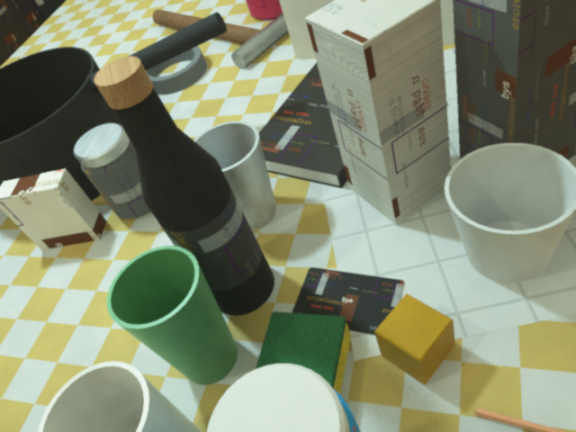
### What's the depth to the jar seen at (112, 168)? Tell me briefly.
Approximately 20.7 inches.

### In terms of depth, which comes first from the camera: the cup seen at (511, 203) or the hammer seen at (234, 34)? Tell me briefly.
Going with the cup.

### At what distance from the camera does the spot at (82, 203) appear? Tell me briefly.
Roughly 21.7 inches from the viewpoint.

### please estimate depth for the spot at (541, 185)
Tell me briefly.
15.8 inches or so.

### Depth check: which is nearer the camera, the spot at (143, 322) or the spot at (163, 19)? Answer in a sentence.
The spot at (143, 322) is closer.

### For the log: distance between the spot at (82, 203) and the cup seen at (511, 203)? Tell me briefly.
About 16.5 inches.

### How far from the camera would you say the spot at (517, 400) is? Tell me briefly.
Around 13.7 inches.

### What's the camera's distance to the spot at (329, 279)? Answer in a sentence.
I'd estimate 17.8 inches.

